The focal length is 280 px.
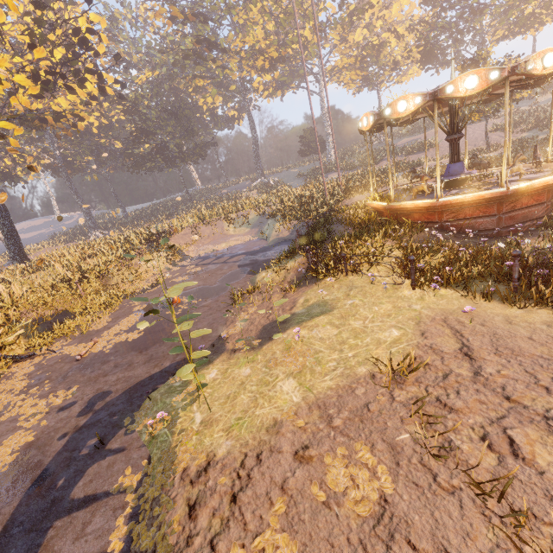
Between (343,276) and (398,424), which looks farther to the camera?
(343,276)

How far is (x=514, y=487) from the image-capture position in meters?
2.85

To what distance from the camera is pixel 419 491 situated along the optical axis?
3018 millimetres

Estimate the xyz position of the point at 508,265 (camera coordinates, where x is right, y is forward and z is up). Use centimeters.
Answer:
(588, 700, 27)

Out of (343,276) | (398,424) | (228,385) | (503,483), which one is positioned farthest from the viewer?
(343,276)

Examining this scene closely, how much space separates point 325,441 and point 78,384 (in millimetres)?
7314

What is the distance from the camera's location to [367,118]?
37.9ft

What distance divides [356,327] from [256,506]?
384 centimetres

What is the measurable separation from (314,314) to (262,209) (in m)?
18.7

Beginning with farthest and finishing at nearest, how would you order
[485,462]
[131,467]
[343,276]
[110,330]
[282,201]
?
[282,201], [110,330], [343,276], [131,467], [485,462]

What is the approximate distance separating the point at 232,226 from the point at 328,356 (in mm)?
21143

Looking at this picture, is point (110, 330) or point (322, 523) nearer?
point (322, 523)

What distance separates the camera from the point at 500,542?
2.50 metres

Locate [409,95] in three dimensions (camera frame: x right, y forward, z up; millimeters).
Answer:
(4647, 9625, 6301)

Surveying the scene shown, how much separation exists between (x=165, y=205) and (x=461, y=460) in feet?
191

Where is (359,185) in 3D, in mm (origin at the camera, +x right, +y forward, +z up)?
(6884, 22828, 7526)

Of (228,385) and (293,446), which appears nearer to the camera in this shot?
(293,446)

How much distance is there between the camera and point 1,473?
534 cm

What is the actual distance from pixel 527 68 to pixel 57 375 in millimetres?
16844

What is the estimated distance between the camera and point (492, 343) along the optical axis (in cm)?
478

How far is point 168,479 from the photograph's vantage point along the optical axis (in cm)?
409

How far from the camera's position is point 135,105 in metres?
40.2

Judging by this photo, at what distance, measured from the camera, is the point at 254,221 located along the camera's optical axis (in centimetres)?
2420
